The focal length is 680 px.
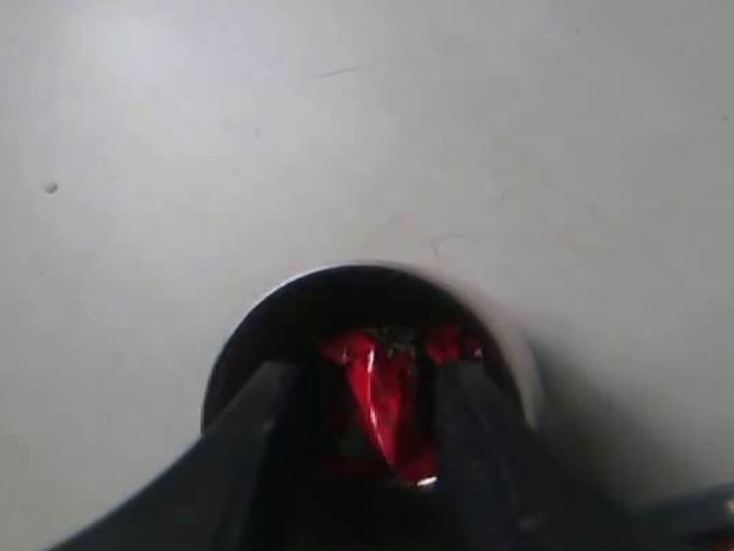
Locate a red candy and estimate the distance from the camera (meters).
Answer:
(387,397), 0.162 meters

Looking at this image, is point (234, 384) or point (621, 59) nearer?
point (234, 384)

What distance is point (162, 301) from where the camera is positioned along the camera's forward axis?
239 mm

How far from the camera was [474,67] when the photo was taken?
0.728 feet

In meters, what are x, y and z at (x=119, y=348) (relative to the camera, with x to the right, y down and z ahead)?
(-0.085, 0.025, 0.240)

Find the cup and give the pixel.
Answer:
[521, 361]

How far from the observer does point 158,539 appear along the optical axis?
6.8 centimetres

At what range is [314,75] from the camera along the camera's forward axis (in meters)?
0.235

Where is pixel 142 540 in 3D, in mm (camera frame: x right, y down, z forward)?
(-21, 25, 68)

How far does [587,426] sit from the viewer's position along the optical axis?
0.202 meters

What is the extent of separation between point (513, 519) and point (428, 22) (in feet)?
0.623

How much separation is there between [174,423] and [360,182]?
0.330 ft

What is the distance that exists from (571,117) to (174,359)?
0.500ft

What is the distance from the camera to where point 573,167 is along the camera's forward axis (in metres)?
0.211

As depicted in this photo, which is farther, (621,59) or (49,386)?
(49,386)

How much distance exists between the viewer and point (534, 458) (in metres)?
0.087

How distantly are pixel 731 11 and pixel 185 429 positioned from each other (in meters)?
0.216

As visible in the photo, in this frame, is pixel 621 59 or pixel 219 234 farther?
pixel 219 234

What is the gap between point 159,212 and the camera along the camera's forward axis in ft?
0.797
